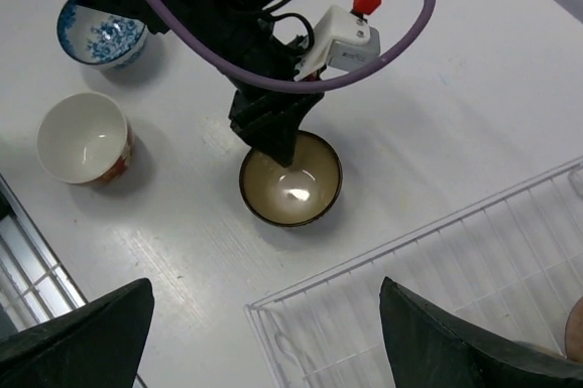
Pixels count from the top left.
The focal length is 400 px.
Operator: By how much should the gripper move forward to bring its tips level with the rack @ [506, 262]? [millimetres] Answer in a sentence.
Robot: Moving straight along its axis, the tool tip reaches the level of the rack @ [506, 262] after 189 mm.
Operator: Is the gripper currently to the right of the rack @ [506, 262], so that it must move left?
Robot: no
Operator: By how much should the gripper move forward to bring its tips level with the tan bowl @ [294, 196]? [millimetres] Answer in a sentence.
Robot: Moving straight along its axis, the tool tip reaches the level of the tan bowl @ [294, 196] after 272 mm.
Operator: For alignment with the tan bowl @ [294, 196], would you move the gripper left or right? Answer in a sentence.
Robot: With respect to the fingers, the tan bowl @ [294, 196] is located on the right.
